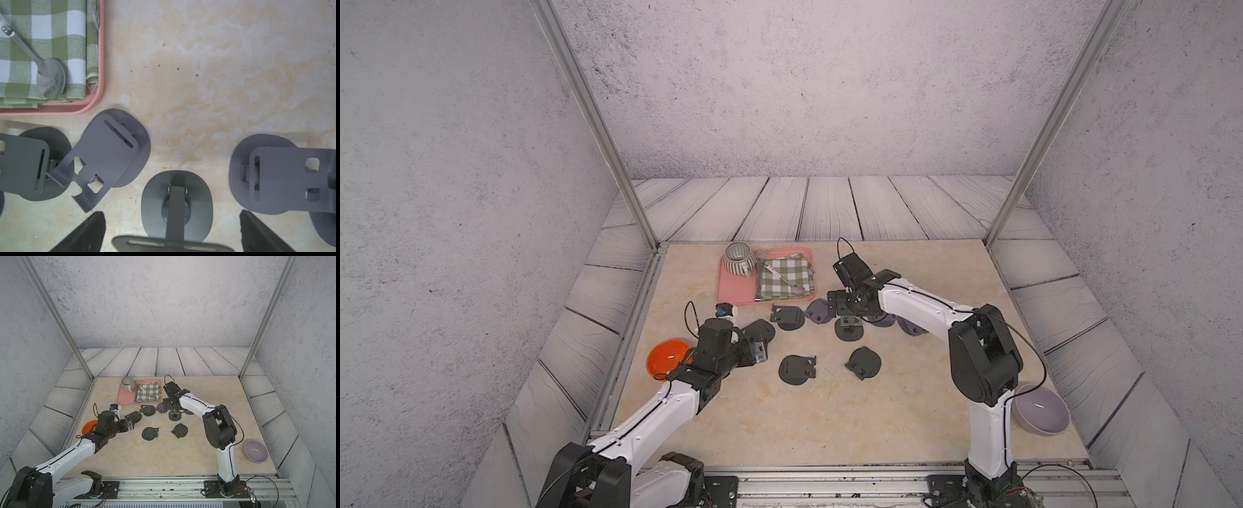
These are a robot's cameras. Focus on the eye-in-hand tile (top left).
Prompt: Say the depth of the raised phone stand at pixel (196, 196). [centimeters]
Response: 15.5

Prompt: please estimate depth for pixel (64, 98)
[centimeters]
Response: 16.6

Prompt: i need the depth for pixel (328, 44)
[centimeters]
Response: 15.8

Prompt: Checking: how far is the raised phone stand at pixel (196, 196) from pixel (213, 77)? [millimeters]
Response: 129

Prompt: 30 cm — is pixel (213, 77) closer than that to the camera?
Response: Yes

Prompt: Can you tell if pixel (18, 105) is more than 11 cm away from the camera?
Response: Yes

